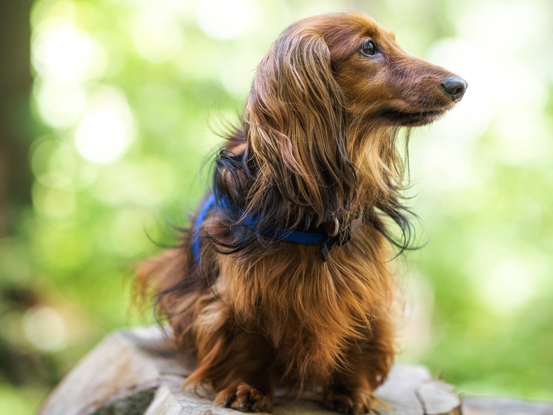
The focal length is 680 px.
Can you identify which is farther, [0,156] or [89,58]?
[89,58]

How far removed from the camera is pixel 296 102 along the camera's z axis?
2.24 metres

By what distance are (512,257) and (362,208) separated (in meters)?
4.82

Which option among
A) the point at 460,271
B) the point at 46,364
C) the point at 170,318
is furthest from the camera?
the point at 460,271

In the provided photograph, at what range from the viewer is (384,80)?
2322 mm

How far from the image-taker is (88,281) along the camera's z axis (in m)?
6.65

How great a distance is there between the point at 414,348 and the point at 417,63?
572 centimetres

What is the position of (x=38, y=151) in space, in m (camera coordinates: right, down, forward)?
(-2.28, -0.53, 6.72)

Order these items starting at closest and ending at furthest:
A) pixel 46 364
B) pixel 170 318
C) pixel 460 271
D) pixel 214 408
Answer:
1. pixel 214 408
2. pixel 170 318
3. pixel 46 364
4. pixel 460 271

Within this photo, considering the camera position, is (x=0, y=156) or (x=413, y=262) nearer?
(x=413, y=262)

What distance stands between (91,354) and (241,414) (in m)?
1.42

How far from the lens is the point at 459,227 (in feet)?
24.5

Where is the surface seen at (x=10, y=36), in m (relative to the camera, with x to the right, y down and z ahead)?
(-2.29, -1.48, 6.06)

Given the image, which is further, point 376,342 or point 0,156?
point 0,156

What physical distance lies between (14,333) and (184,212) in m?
3.22

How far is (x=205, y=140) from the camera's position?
7.87 m

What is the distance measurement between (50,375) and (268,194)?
442 cm

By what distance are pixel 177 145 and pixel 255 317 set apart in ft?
18.1

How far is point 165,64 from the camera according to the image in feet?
26.3

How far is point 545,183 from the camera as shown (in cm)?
683

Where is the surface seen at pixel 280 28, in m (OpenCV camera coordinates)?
(0.06, -2.48, 9.49)

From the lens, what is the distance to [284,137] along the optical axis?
7.29 feet

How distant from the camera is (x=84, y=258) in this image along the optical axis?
21.7 feet
